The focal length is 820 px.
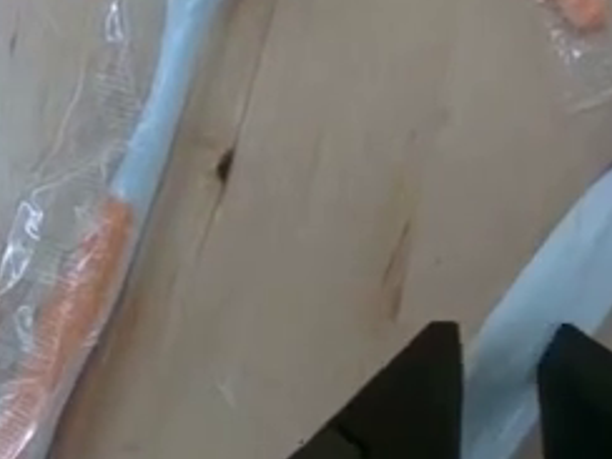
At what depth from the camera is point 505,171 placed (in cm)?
12.1

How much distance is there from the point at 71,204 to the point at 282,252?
0.040 meters

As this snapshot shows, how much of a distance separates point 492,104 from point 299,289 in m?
0.042

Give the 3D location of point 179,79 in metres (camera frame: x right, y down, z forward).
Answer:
(-0.020, -0.025, 0.139)

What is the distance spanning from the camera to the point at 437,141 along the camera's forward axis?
0.125 metres

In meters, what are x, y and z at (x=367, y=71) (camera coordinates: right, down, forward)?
(0.010, -0.025, 0.130)

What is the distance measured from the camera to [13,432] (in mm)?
141

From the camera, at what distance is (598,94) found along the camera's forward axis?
0.383 feet

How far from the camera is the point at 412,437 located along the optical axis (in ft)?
0.235

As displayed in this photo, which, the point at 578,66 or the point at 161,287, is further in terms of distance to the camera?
the point at 161,287

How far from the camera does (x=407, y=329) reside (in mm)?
123

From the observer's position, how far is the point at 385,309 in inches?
4.92

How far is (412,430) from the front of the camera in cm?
7.3

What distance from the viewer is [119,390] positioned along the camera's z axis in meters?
0.140

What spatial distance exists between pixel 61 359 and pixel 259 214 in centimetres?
4.1

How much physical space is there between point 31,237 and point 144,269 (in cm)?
2.3

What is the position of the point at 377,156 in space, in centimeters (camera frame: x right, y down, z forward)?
(1.2, -1.1, 12.8)

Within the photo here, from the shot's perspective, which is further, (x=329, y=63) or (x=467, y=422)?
(x=329, y=63)

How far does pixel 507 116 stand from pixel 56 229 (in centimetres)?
7.9

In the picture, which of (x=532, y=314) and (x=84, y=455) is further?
(x=84, y=455)

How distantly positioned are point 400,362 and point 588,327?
0.114ft
